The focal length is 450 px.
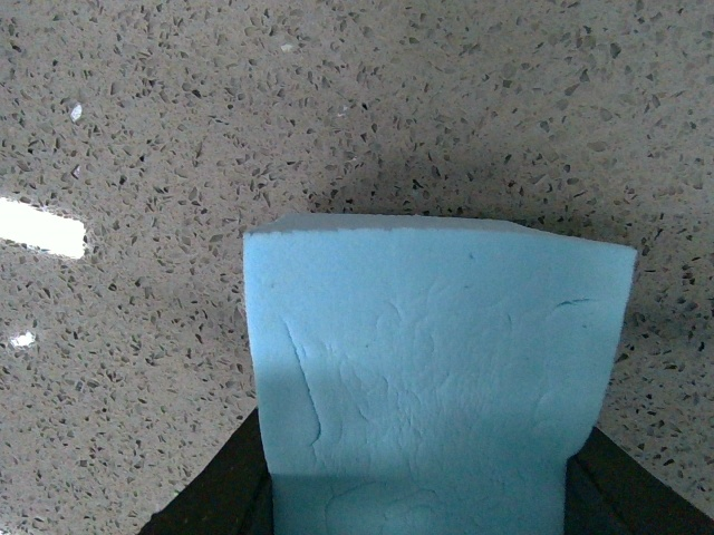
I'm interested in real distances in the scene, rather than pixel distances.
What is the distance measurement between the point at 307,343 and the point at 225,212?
0.076 meters

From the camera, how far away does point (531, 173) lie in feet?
0.383

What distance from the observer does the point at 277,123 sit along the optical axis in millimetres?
123

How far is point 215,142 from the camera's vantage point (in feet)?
0.412

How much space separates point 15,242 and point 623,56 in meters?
0.181

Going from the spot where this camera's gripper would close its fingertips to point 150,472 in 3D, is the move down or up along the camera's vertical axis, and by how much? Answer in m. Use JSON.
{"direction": "down", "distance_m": 0.043}

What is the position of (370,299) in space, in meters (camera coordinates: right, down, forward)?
(0.002, 0.004, 0.064)

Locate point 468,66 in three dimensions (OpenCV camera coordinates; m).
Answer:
(0.029, -0.054, 0.115)

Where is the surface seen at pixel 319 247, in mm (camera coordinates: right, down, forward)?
(-5, -4, 64)

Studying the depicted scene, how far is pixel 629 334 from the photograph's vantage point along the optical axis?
12.0 cm

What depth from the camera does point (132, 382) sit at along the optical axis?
0.460 feet

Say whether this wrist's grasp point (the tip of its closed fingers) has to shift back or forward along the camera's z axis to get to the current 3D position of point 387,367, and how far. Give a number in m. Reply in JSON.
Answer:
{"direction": "back", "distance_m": 0.035}

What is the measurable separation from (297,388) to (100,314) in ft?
0.332

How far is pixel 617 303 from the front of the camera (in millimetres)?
66

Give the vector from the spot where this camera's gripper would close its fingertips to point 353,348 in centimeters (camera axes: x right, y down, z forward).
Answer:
(-0.9, -1.1, -3.5)

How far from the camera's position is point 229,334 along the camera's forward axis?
13.4 centimetres

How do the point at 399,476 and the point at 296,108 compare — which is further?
the point at 296,108

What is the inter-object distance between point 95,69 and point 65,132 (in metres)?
0.021

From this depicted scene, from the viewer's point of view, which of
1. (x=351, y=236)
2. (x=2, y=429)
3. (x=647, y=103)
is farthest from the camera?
(x=2, y=429)

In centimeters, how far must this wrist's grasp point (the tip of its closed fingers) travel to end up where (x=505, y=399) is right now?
3.7

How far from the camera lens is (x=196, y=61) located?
123 millimetres

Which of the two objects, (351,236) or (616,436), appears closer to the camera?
(351,236)

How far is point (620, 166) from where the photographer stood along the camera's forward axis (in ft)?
0.374

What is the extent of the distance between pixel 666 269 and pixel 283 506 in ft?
0.366

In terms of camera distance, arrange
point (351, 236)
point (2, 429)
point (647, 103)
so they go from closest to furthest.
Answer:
1. point (351, 236)
2. point (647, 103)
3. point (2, 429)

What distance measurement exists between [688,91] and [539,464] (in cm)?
10.1

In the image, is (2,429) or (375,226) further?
(2,429)
